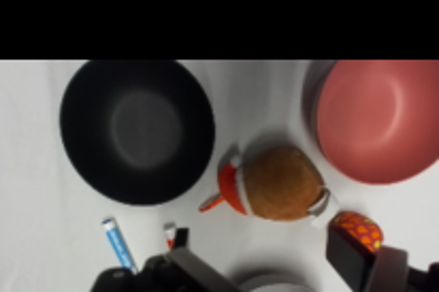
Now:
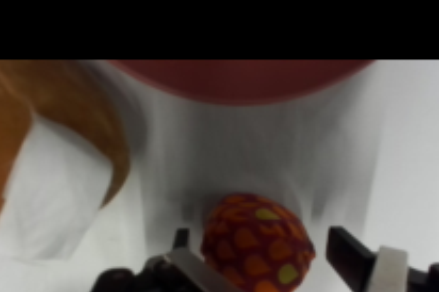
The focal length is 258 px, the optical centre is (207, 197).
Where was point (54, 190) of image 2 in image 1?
[330, 208]
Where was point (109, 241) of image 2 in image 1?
[284, 228]
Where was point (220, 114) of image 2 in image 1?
[341, 178]
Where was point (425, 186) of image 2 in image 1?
[423, 213]
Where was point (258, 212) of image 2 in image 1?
[360, 218]
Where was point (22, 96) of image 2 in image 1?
[317, 182]
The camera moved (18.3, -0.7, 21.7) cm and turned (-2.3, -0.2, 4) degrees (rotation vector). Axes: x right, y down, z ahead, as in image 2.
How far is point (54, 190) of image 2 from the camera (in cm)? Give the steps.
Same point in image 1: (330, 208)
Lens distortion: small
With the camera's turn undone = (330, 208) rotated by (2.3, 0.2, -4) degrees = (331, 189)
Parallax in x = 331 - 54 = 277 px
Pixels from centre = 331 - 207 = 124 px
Depth = (focal length * move right - pixels from centre * move ahead) / parallax = (258 * 18.3 - 124 * 21.7) / 277 = (4721.4 - 2690.8) / 277 = 2030.6 / 277 = 7.3 cm
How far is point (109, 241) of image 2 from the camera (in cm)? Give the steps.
Same point in image 1: (284, 228)
Lens distortion: small
With the camera's turn undone = (284, 228) rotated by (2.3, 0.2, -4) degrees = (286, 212)
Parallax in x = 286 - 109 = 177 px
Pixels from centre = 286 - 207 = 79 px
Depth = (focal length * move right - pixels from centre * move ahead) / parallax = (258 * 18.3 - 79 * 21.7) / 177 = (4721.4 - 1714.3) / 177 = 3007.1 / 177 = 17.0 cm
